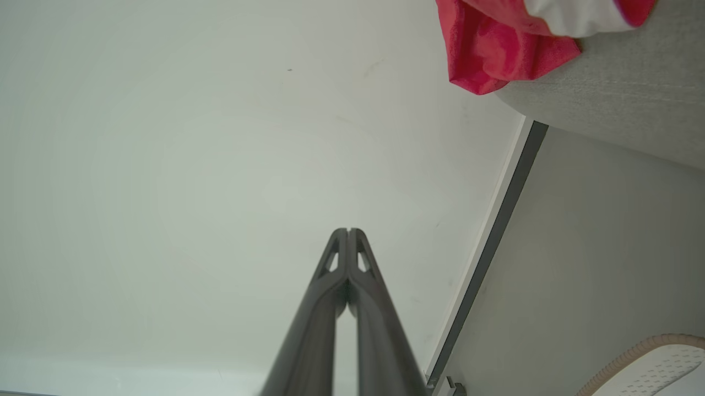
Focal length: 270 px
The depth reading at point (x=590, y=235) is 0.503m.
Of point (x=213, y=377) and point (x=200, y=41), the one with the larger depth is point (x=213, y=377).
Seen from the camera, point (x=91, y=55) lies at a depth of 0.499m.
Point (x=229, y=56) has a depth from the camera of 0.521m.
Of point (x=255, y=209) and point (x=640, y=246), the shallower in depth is point (x=640, y=246).
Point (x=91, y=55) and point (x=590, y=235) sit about 1.033m from each other.
